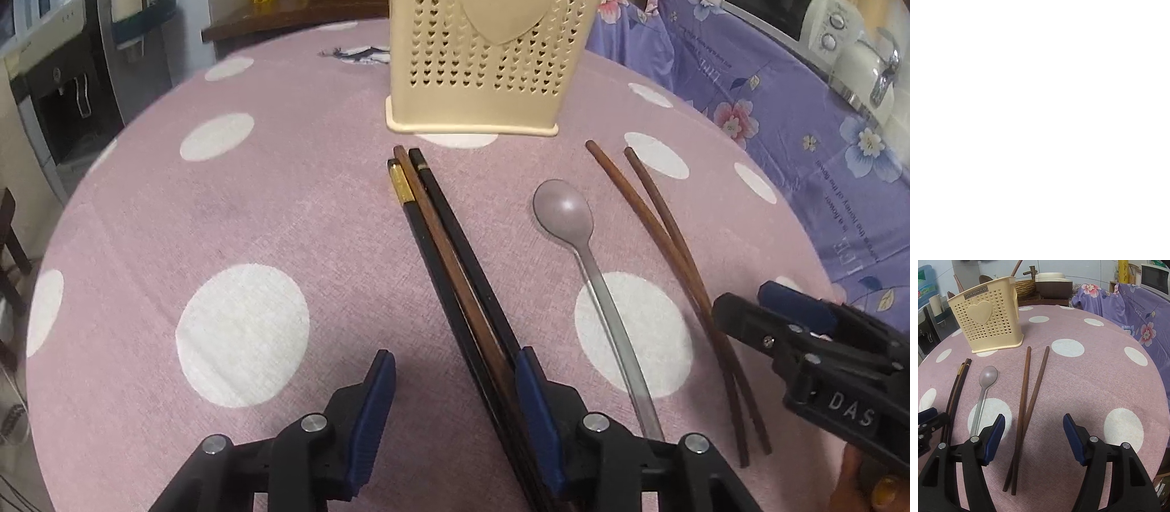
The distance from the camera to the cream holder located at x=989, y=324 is 20.1 centimetres.
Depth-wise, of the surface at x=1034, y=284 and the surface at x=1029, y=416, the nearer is the surface at x=1029, y=416.
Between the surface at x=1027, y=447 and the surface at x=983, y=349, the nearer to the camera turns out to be the surface at x=1027, y=447.
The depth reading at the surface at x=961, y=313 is 16.6 centimetres.
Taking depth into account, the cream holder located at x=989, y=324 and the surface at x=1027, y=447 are 23.0 centimetres apart.
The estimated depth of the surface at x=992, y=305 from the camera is 16.8 centimetres.
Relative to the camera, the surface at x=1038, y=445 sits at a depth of 12.4 centimetres.
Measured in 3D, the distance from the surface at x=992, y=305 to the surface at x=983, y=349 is 11.6 centimetres.
